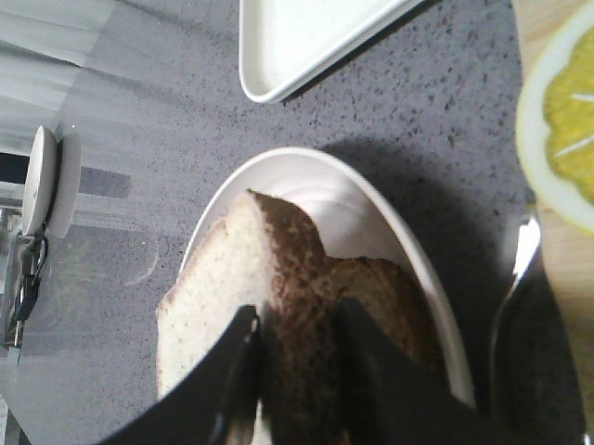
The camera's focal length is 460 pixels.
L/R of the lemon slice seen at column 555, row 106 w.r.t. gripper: right
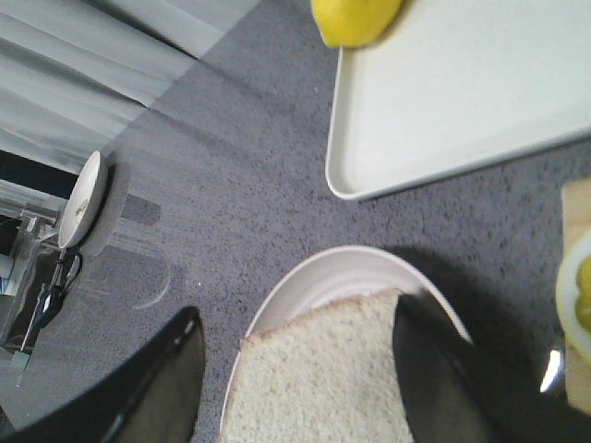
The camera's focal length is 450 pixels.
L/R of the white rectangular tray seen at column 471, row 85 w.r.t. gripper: right
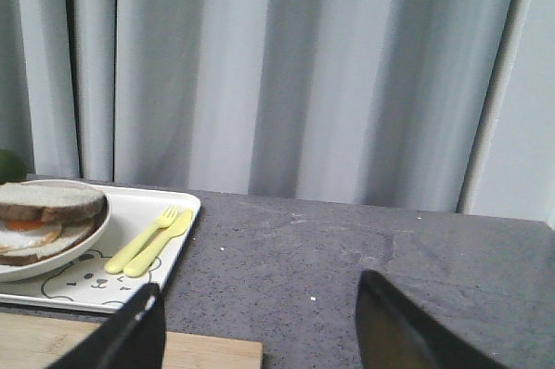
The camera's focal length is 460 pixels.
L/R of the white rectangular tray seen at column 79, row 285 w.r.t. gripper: left
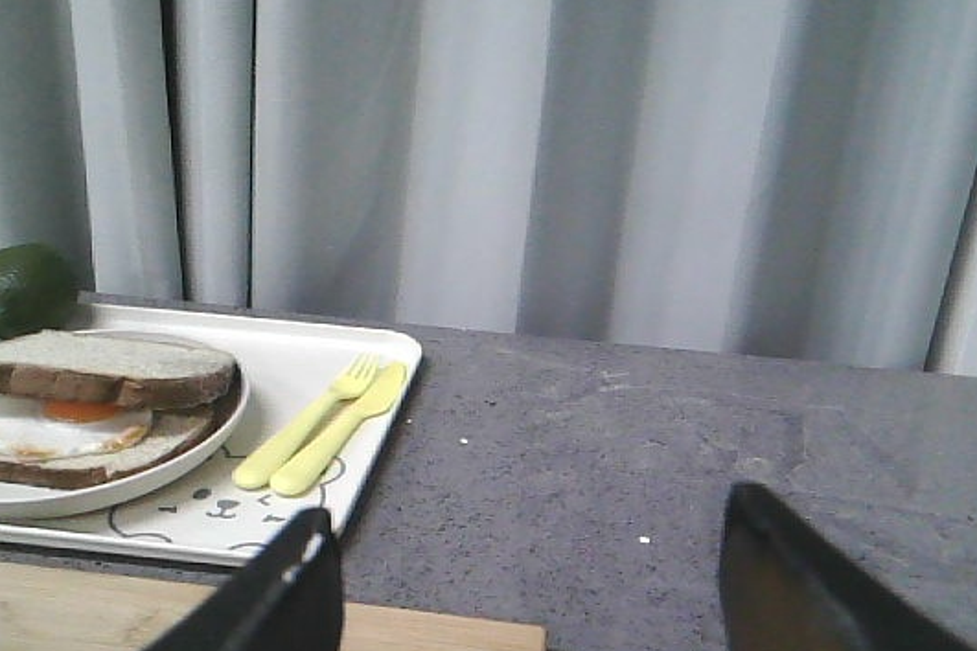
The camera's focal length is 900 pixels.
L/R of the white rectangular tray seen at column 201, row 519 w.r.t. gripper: left
